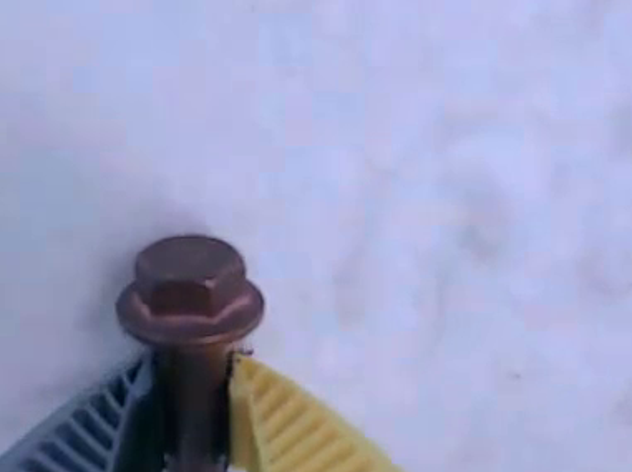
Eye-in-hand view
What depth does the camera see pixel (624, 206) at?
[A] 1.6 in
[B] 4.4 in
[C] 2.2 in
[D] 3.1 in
[B] 4.4 in
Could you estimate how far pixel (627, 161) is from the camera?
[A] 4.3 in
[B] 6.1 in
[A] 4.3 in
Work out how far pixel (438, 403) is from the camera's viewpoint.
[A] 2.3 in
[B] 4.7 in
[B] 4.7 in
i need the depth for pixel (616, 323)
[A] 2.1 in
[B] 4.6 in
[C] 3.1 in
[B] 4.6 in
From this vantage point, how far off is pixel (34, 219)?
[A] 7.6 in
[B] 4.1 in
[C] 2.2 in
[B] 4.1 in
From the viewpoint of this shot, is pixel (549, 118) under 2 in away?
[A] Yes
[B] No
[B] No
